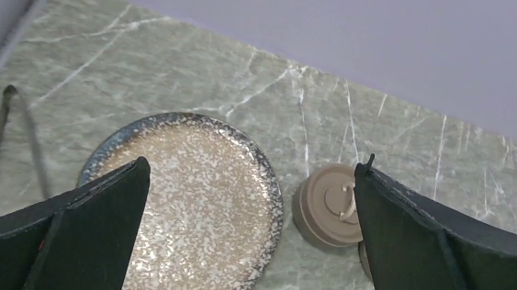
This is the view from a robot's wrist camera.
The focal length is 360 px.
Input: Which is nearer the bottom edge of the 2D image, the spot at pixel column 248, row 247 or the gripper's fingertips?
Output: the spot at pixel column 248, row 247
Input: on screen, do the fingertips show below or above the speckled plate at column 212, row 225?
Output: above
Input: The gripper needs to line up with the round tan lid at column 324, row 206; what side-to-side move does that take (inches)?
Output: right by 3.4
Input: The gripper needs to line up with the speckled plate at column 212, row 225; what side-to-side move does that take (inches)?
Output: left by 2.6
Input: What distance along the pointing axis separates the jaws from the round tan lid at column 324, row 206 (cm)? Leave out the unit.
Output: 15.4
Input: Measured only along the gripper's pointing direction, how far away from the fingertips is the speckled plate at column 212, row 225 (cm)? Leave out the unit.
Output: 12.4
